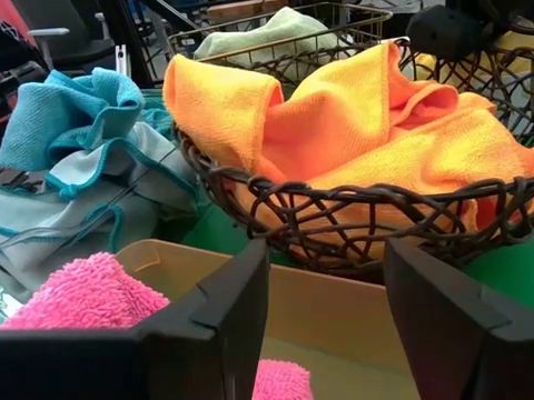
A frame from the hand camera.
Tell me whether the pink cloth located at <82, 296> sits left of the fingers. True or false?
true
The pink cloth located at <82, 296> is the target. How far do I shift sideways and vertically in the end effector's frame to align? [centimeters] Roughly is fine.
8 cm to the left, then 2 cm down
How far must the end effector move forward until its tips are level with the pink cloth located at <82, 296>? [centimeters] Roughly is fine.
1 cm
